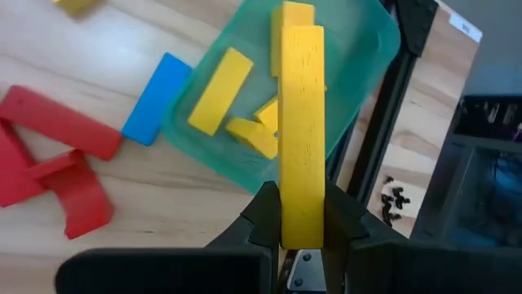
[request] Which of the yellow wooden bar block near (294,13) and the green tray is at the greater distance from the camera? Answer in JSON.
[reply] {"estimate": "green tray"}
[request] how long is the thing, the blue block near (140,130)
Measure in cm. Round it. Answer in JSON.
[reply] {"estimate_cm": 7}
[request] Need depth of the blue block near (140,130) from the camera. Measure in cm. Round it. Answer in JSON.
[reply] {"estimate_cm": 21}
